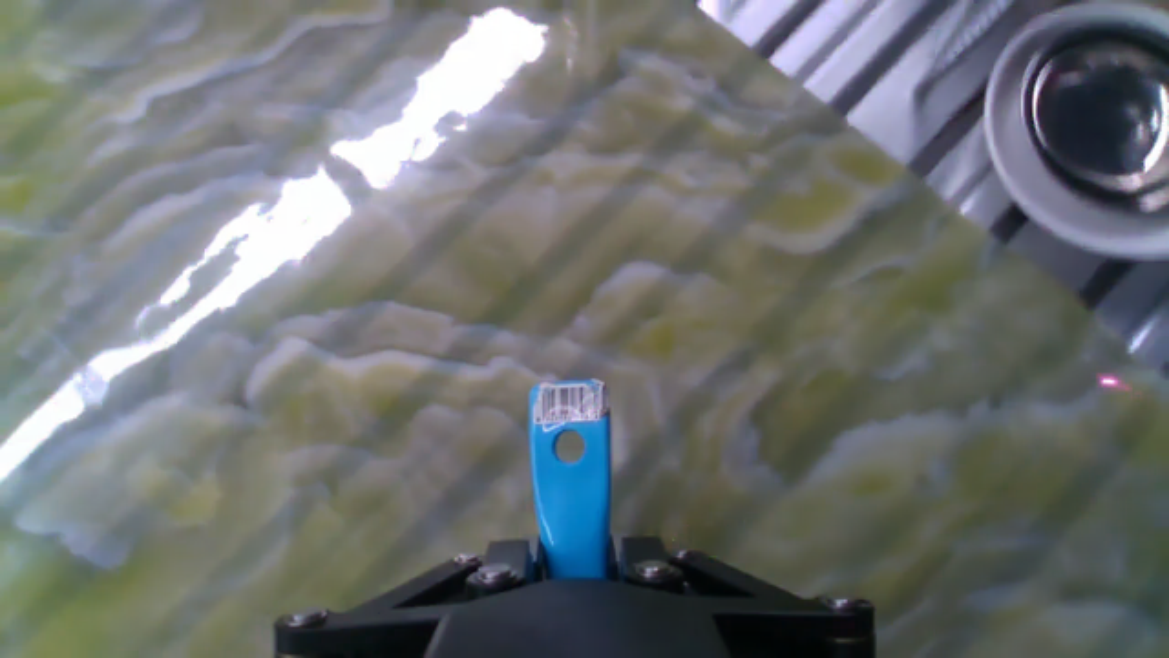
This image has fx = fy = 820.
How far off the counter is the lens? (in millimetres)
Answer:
About 304 mm.
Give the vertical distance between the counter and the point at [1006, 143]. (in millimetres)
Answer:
About 17 mm.
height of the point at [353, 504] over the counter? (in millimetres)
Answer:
About 0 mm.
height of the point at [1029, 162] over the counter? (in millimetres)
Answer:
About 16 mm.
